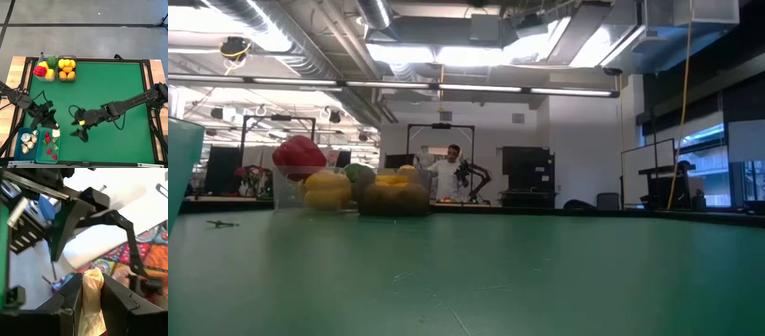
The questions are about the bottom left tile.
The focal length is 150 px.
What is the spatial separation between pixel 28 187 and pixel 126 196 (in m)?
3.173

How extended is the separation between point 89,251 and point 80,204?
282.9 cm

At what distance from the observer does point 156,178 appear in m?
2.893

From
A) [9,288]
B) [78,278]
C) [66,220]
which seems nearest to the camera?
[78,278]

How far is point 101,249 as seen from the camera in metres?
2.963

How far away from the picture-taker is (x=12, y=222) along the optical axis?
0.542m

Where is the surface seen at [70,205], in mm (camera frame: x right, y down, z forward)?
(-17, -58, 188)

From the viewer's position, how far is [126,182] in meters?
2.883

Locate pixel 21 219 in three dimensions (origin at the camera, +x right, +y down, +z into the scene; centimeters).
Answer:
(-26.6, -14.0, 63.1)

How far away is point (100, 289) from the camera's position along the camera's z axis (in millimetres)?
95

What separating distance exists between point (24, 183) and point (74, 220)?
0.068 m

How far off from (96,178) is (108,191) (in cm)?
34.0

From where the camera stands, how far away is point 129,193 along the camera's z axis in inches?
118.48

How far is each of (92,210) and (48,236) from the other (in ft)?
1.896

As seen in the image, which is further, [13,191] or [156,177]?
[156,177]

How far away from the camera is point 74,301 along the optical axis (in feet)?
0.214

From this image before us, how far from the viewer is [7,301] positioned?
0.340m

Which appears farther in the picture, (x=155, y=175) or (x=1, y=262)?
(x=155, y=175)

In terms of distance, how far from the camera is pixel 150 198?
112.58 inches

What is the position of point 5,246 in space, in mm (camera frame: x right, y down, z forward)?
(-248, -17, 466)

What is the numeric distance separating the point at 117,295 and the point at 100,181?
306.3 cm

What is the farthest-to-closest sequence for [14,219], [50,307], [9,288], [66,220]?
[14,219] > [9,288] > [66,220] > [50,307]

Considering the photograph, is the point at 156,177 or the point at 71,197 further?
the point at 156,177
